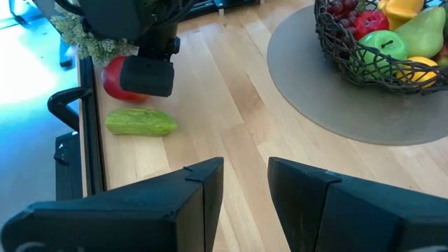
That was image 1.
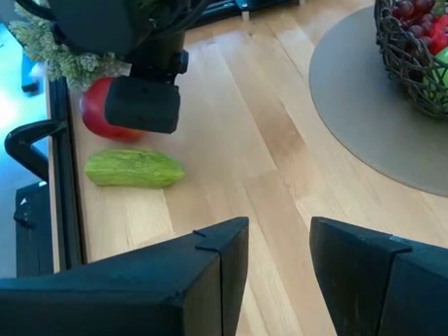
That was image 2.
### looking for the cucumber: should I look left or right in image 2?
left

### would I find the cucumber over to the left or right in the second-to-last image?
left

